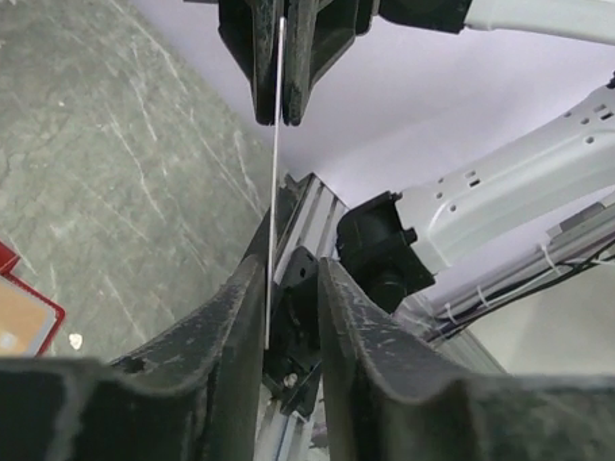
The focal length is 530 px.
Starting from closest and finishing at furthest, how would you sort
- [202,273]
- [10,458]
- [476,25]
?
[10,458] → [476,25] → [202,273]

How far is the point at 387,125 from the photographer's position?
28.13 inches

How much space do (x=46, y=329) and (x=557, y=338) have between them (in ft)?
3.043

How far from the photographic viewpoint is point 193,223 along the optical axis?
0.488 m

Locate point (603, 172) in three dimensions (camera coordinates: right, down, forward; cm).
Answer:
(21.8, -4.3, 38.9)

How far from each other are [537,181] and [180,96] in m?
0.396

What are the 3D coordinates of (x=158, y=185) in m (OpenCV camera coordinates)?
(-0.135, -0.041, 0.478)

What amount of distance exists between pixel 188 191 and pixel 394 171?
1.121 ft

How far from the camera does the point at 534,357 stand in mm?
1012

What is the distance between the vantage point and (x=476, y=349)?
889mm

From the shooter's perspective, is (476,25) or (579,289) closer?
(476,25)

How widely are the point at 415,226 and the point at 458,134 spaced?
1.078 ft

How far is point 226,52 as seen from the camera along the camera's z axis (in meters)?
0.686

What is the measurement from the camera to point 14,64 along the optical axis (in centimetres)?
42.0

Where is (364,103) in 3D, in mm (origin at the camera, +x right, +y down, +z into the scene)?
(76, -171, 704)

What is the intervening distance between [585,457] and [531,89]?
2.327 ft

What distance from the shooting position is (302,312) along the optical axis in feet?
1.615

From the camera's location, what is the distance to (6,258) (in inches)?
11.89

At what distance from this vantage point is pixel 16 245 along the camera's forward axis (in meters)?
0.333

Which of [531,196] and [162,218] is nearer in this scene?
[531,196]

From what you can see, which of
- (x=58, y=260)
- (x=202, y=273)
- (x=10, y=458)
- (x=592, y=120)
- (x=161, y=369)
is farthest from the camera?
(x=202, y=273)

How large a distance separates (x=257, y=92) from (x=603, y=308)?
3.228ft

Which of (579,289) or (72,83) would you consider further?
(579,289)
